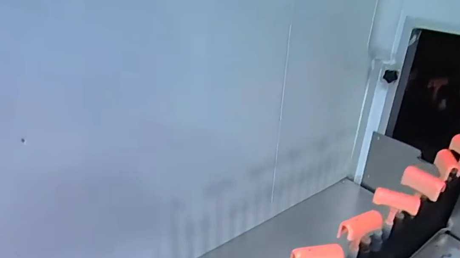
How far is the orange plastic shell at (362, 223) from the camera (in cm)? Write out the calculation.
Edges: (336, 237), (382, 218)
Physical size ≈ 8.6 cm
Size in pixels = √((382 - 336)² + (237 - 218)²) = 50 px
Focal length ≈ 340 px
Depth = focal length · physical size / size in pixels = 340 · 8.6 / 50 = 58.5 cm
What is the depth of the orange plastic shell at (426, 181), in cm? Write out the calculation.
Edges: (404, 169), (443, 191)
Physical size ≈ 9.2 cm
Size in pixels = √((443 - 404)² + (191 - 169)²) = 45 px
Depth = focal length · physical size / size in pixels = 340 · 9.2 / 45 = 69.5 cm
